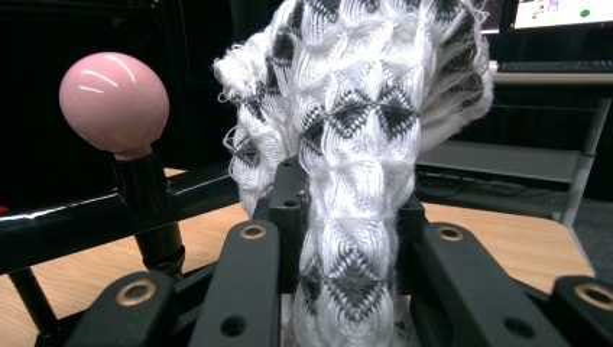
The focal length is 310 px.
Q: Let me check the distance from pixel x=428, y=249 to pixel x=203, y=253. Answer in m.
A: 0.42
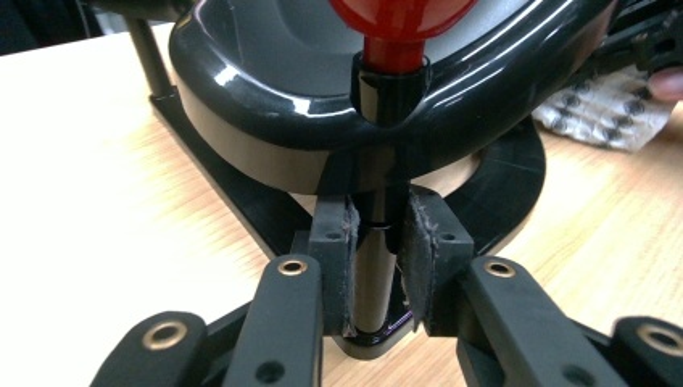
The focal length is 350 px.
Q: Let me check the distance from the black post at pixel x=374, y=273 to the red knob at pixel x=398, y=20. Answer in m.
A: 0.07
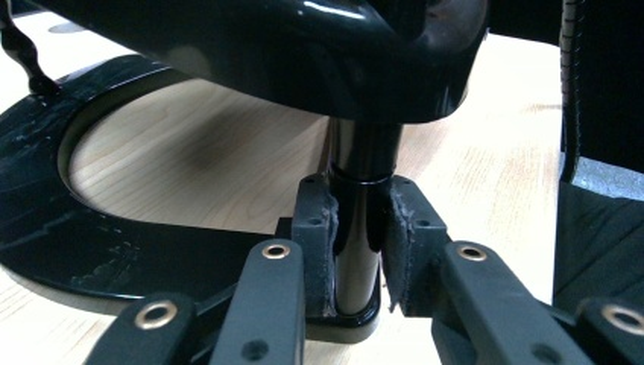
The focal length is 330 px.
Q: Let me check the distance from pixel x=505, y=47 to the shiny black post at pixel x=362, y=228. Answer in m.
A: 0.37
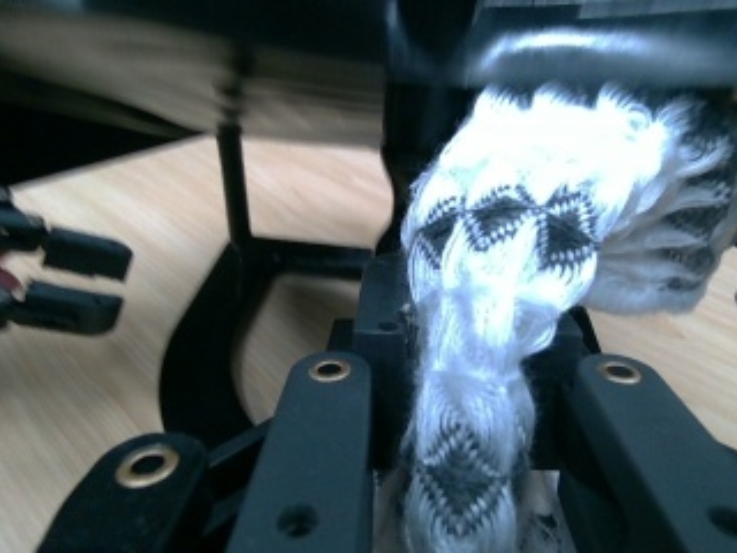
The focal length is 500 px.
Q: Let me check the distance from pixel x=358, y=238 to pixel x=581, y=125. Answer in m.
A: 0.35
